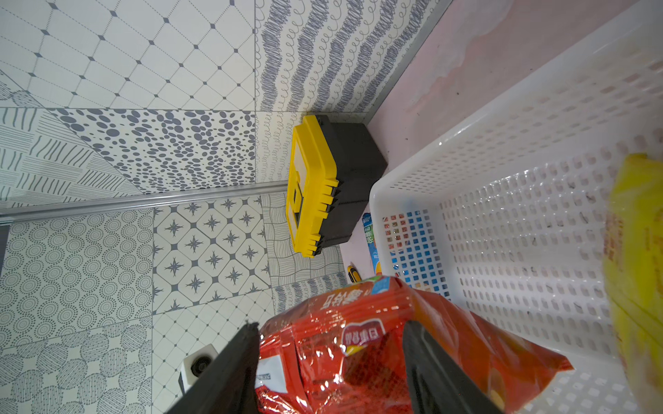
| distance from camera to the spot at pixel (136,215) (centimetres) | 73.4 |
| distance from camera to the spot at pixel (598,53) (centimetres) | 13.2 |
| distance from camera to the spot at pixel (316,325) (centimetres) | 12.1 |
| distance from camera to the spot at pixel (595,322) (centimetres) | 22.0 |
| distance from camera to the spot at pixel (370,88) (centimetres) | 50.9 |
| distance from camera to the spot at pixel (79,228) (centimetres) | 68.3 |
| depth reading for the spot at pixel (292,59) (centimetres) | 40.2 |
